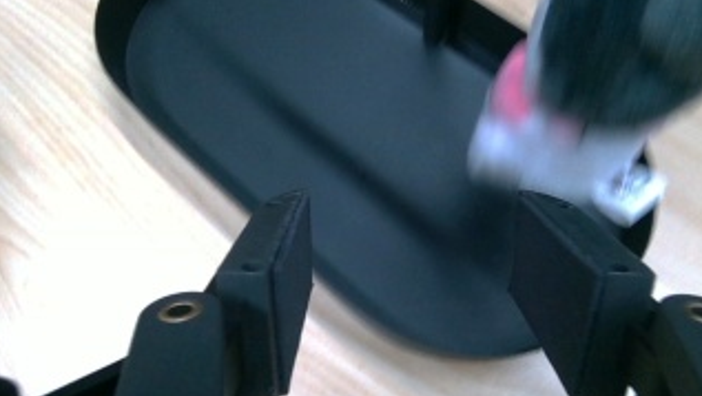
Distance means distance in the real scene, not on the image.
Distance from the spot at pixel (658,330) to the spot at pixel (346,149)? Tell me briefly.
roughly 7.5 inches

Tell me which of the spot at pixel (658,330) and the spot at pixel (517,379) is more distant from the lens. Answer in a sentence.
The more distant is the spot at pixel (517,379).

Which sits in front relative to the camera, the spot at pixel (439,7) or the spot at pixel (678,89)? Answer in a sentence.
The spot at pixel (678,89) sits closer.

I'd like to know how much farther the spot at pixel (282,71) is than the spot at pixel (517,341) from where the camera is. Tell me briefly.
About 2.4 inches further away.

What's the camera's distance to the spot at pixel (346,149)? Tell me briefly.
Close to 9.6 inches.

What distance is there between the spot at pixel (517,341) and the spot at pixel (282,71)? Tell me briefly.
Looks like 7.1 inches.

